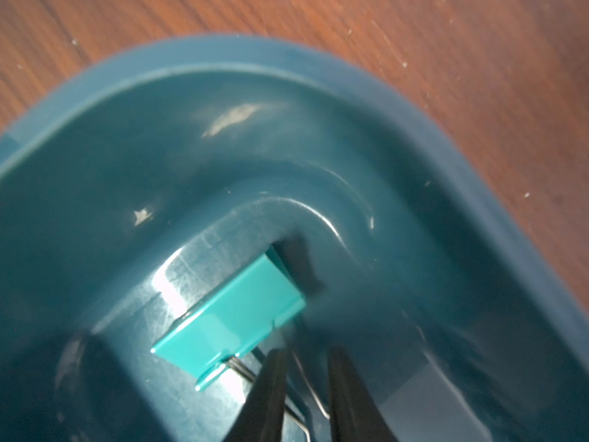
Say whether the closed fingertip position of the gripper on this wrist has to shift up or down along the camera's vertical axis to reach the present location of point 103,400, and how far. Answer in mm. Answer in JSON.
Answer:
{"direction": "down", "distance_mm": 19}

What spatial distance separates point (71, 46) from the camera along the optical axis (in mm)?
111

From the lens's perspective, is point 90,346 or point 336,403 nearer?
point 336,403

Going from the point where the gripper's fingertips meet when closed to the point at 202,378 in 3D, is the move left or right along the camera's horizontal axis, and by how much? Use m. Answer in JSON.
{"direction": "left", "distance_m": 0.038}

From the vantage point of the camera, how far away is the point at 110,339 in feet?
0.336

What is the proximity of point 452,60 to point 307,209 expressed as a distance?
0.290 feet

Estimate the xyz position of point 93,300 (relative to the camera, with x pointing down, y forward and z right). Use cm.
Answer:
(2.9, 9.5, -7.8)

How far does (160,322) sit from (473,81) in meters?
0.165

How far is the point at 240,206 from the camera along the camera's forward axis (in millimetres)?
103

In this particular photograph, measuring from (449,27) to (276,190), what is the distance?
0.102 meters

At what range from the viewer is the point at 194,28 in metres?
0.111

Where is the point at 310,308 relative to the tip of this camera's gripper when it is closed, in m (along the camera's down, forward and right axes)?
(-0.018, 0.008, 0.003)

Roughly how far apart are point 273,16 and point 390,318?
13.2 cm

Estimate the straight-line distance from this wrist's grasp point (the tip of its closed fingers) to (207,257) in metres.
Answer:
0.055

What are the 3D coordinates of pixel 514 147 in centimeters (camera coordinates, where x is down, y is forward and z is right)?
(-2.9, 10.8, 9.4)

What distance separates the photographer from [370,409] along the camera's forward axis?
0.064 meters

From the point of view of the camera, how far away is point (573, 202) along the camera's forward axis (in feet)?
0.350

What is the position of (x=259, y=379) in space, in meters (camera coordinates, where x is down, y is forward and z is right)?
(0.044, 0.074, -0.010)

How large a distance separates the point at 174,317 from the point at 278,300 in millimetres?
48

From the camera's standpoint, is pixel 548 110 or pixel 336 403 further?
pixel 548 110

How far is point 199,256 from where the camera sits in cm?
10.4

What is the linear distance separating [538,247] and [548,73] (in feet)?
0.231

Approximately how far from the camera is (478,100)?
0.357ft

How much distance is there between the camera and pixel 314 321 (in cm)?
10.3
